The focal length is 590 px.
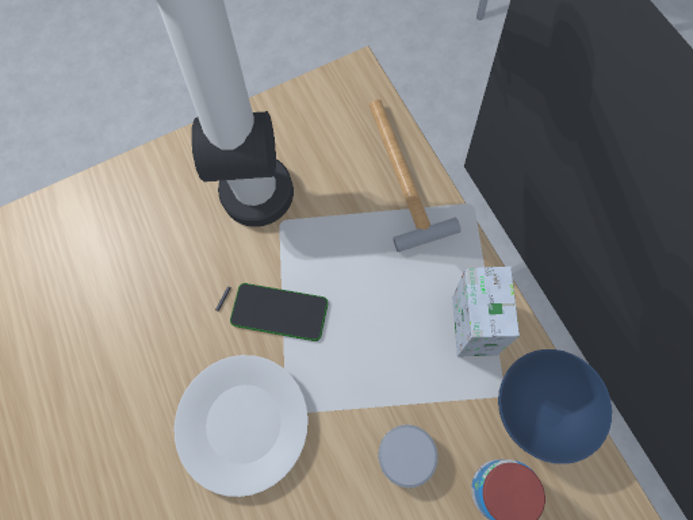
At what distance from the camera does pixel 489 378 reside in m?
0.91

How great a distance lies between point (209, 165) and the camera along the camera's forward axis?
83.6cm

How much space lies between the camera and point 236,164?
83.6 cm

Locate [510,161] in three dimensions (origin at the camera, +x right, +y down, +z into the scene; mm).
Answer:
(446, -266, 1582)

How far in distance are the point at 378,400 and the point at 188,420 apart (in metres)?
0.29

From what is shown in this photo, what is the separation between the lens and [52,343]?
96.9cm

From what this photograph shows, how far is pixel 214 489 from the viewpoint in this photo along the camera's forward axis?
86.5 cm

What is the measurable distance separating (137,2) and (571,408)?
215.3 centimetres

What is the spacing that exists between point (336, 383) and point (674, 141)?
67.9 centimetres

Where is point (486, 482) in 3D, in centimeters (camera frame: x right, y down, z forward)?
(18.3, 29.0, 77.8)

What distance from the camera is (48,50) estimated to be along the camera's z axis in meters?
2.19

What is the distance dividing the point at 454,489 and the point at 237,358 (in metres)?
0.38

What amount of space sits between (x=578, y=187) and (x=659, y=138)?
32.7 cm

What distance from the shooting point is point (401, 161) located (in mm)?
1007

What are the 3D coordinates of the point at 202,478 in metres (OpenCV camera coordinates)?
(-0.211, 0.319, 0.872)

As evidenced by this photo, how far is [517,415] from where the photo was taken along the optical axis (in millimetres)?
887

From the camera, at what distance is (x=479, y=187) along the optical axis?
189.1 cm

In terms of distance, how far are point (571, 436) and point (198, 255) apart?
65.3 cm
